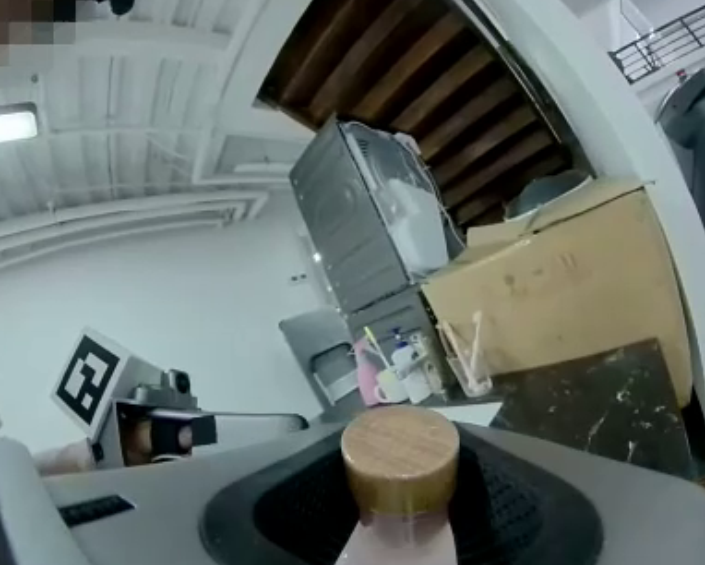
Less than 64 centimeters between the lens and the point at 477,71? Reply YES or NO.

NO

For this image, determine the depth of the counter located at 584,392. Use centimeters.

I'd say 32.8 centimeters.

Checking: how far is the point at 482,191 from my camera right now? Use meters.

Around 2.264 meters.

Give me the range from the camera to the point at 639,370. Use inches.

Maybe 10.9 inches.

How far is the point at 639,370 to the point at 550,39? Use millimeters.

Roughly 805 millimeters.

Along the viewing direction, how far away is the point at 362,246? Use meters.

It's roughly 1.195 meters from the lens.

